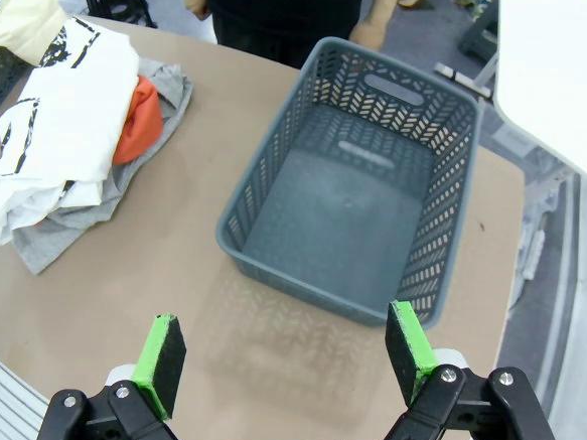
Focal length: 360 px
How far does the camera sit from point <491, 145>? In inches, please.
I'd say 64.1 inches.
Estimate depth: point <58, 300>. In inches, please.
Roughly 15.7 inches.
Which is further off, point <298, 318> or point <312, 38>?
The farther one is point <312, 38>.
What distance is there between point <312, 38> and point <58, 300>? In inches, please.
I get 26.6 inches.
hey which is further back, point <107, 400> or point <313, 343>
Point <313, 343> is further.
